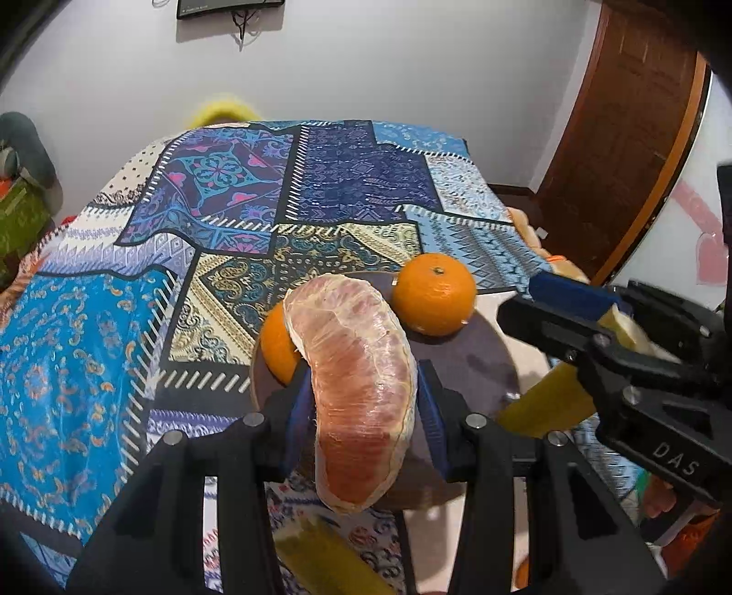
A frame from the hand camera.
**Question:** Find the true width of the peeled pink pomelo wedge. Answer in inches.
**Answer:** 1.6 inches.

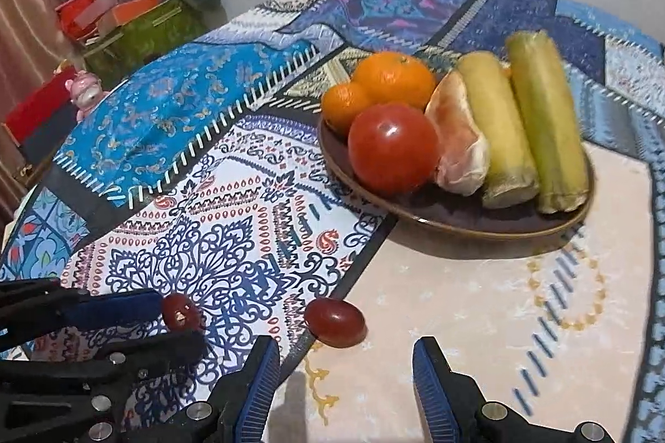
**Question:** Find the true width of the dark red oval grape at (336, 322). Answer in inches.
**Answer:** 1.1 inches.

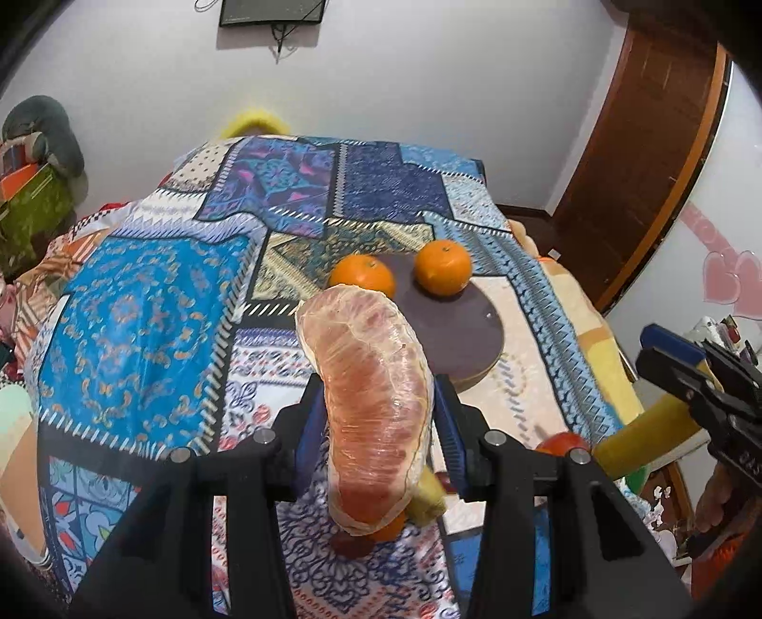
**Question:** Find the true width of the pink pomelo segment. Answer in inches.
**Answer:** 1.6 inches.

